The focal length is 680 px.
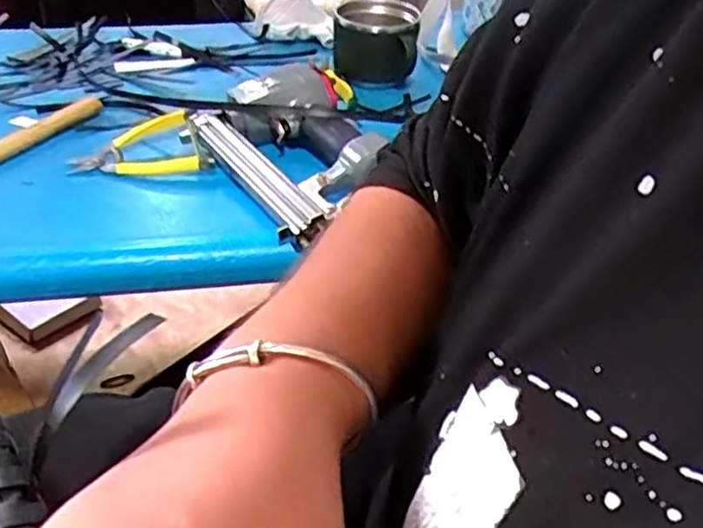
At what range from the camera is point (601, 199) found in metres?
0.187

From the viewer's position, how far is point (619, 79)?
0.686 feet

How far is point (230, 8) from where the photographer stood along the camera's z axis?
2130 mm

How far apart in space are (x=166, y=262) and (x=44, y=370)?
526 mm

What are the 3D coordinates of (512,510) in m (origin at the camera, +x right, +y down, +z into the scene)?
(0.040, 0.062, 0.174)

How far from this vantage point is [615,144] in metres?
0.188

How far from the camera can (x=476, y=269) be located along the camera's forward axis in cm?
24.8

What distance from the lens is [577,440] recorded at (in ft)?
0.567

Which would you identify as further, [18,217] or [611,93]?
[18,217]

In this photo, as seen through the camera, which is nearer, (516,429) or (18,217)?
(516,429)

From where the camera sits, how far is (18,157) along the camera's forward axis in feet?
2.174

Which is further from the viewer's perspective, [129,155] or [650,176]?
[129,155]

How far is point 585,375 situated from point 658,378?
0.056 ft

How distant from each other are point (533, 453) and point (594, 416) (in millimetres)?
18

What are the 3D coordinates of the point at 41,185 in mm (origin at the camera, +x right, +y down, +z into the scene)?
(-294, -74, 625)

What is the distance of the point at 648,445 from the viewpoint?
16.2 cm

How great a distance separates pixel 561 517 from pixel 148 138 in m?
0.614

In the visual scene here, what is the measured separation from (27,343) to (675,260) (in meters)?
1.005

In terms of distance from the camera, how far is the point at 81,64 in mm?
893

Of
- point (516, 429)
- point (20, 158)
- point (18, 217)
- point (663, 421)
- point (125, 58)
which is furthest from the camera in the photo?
point (125, 58)

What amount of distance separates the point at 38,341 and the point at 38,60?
1.354ft

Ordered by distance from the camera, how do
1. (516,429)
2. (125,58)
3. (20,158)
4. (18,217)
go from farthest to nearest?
(125,58) → (20,158) → (18,217) → (516,429)

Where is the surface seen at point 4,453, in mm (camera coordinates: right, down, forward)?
(-119, 65, 225)
